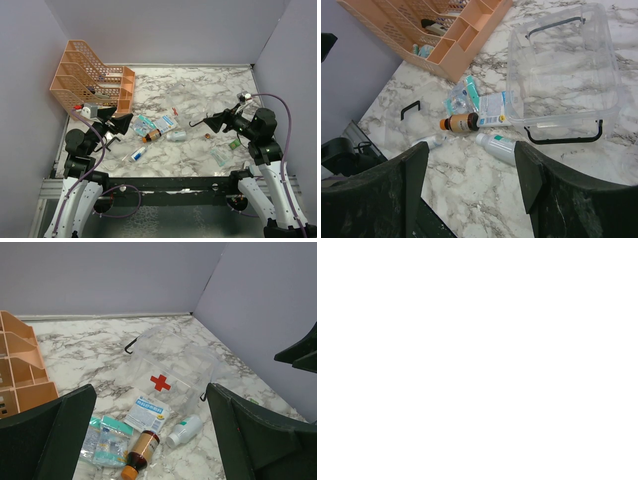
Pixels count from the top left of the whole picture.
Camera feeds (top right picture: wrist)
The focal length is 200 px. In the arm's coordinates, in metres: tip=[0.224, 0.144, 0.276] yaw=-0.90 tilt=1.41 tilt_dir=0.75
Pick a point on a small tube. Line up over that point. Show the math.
Small tube: at (433, 141)
Spot straight below the gripper: (541, 192)
Error right in the picture ~ -0.242 m
Error up in the picture ~ 0.138 m
Picture right, in the arm's axes = (cos(yaw), sin(yaw)) = (cos(-0.90), sin(-0.90)) = (0.622, -0.783)
Picture up, in the arm's axes = (-sin(yaw), cos(yaw)) = (0.783, 0.622)
Move = error right * picture right + error up * picture up = -0.242 * (0.622, -0.783) + 0.138 * (0.783, 0.622) = (-0.042, 0.275) m
New position = tip + move = (0.224, 0.144) + (-0.042, 0.275) = (0.182, 0.419) m
Length of the move = sqrt((-0.042)**2 + 0.275**2) = 0.278 m
Lined up before the move (within 0.02 m)? 0.278 >= 0.02, so no
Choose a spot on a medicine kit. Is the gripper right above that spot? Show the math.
Medicine kit: at (564, 69)
Spot straight below the gripper: (541, 192)
Error right in the picture ~ 0.094 m
Error up in the picture ~ 0.254 m
Picture right, in the arm's axes = (cos(yaw), sin(yaw)) = (cos(-0.90), sin(-0.90)) = (0.622, -0.783)
Picture up, in the arm's axes = (-sin(yaw), cos(yaw)) = (0.783, 0.622)
Move = error right * picture right + error up * picture up = 0.094 * (0.622, -0.783) + 0.254 * (0.783, 0.622) = (0.257, 0.084) m
New position = tip + move = (0.224, 0.144) + (0.257, 0.084) = (0.481, 0.228) m
Length of the move = sqrt(0.257**2 + 0.084**2) = 0.270 m
Lined up (within 0.02 m)? 0.270 >= 0.02, so no
